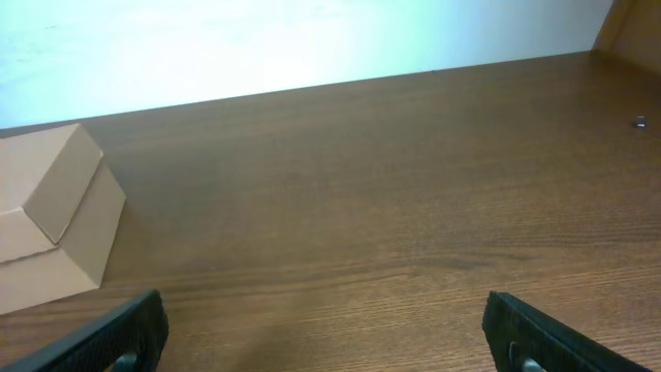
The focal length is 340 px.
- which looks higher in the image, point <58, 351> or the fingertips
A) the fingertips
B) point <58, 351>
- A)
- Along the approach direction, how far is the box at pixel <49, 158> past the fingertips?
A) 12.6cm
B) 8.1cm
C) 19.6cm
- C)
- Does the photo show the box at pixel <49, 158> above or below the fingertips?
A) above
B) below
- A)
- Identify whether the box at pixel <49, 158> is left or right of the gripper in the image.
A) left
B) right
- A)
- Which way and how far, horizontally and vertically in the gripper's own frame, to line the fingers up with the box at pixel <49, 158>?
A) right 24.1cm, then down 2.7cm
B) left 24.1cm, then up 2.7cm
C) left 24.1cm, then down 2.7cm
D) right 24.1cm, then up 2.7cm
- C)
